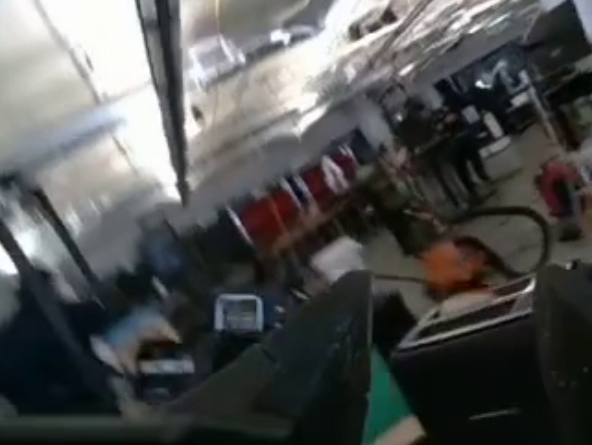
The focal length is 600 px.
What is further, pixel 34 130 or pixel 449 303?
pixel 34 130

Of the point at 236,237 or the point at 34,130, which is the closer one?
the point at 34,130

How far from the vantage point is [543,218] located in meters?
3.88

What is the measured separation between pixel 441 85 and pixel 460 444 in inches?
185.00

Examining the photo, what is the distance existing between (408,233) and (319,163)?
3.074ft

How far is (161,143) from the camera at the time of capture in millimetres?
4563

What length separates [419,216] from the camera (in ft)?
16.11

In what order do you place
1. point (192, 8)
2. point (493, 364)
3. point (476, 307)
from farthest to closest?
point (192, 8) > point (476, 307) > point (493, 364)

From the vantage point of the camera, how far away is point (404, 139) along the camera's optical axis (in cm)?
499.0

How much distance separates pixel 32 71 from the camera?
143.75 inches

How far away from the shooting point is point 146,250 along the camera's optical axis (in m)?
4.70

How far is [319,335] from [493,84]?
5273 millimetres

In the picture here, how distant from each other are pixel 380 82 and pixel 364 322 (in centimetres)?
510.6

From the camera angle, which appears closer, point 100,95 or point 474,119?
point 100,95

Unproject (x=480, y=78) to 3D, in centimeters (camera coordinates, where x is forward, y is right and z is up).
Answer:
(493.6, 158.5, 123.7)

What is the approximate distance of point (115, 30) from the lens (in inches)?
144.48

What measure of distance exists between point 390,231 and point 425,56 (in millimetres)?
1532

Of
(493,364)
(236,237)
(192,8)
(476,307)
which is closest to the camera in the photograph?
(493,364)

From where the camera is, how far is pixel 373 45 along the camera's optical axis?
16.451 feet

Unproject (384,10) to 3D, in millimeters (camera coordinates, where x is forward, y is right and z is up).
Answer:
(4894, 745, 1774)

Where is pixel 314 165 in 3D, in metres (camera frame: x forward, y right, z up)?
(4.941, 0.168, 0.471)

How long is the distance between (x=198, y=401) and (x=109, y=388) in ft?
8.15

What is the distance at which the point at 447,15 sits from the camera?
497.0 centimetres
